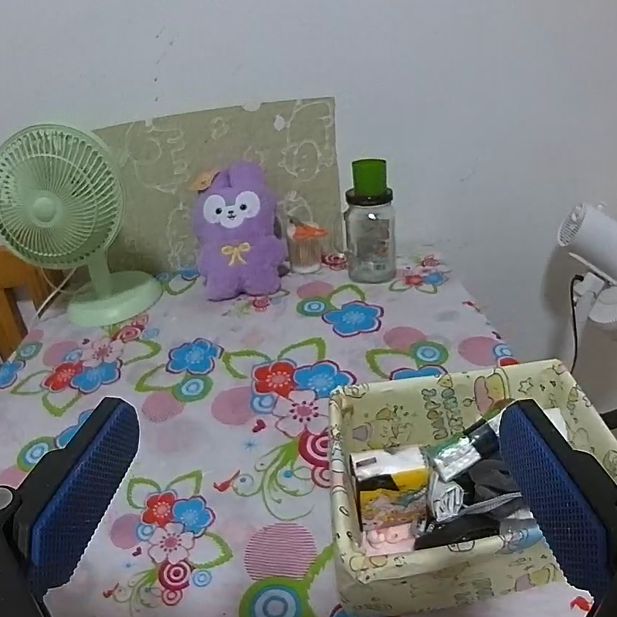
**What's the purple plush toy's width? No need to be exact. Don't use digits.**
One hundred twenty-five millimetres.

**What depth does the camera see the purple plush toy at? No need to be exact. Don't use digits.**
Six hundred eighty-six millimetres.

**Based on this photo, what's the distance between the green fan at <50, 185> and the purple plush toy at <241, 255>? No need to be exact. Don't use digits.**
Three hundred six millimetres.

